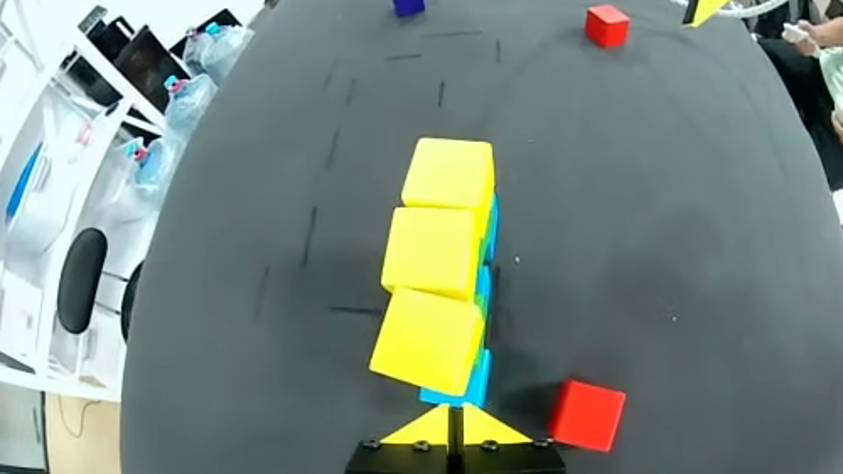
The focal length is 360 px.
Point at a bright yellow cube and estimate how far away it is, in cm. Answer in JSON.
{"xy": [432, 247], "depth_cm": 12.4}
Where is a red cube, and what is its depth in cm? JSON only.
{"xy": [590, 409], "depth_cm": 15.3}
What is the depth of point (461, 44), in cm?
28.1
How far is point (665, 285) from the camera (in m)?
0.192
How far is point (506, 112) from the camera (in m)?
0.247
